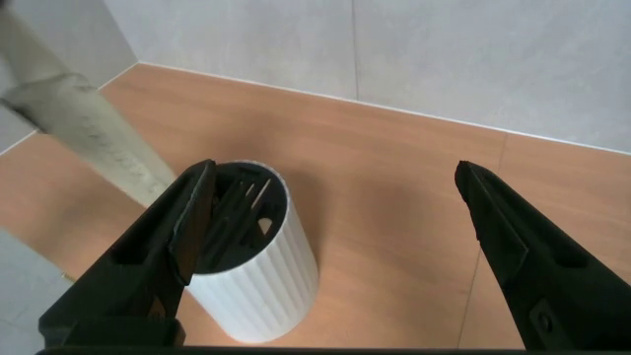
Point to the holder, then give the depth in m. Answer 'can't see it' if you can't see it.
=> (x=258, y=281), 0.310 m
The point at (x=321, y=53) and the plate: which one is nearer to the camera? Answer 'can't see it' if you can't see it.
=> can't see it
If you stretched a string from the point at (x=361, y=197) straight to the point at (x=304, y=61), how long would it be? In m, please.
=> 0.349
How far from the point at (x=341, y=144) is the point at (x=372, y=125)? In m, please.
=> 0.081
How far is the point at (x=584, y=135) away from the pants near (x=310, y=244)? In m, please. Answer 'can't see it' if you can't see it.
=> can't see it
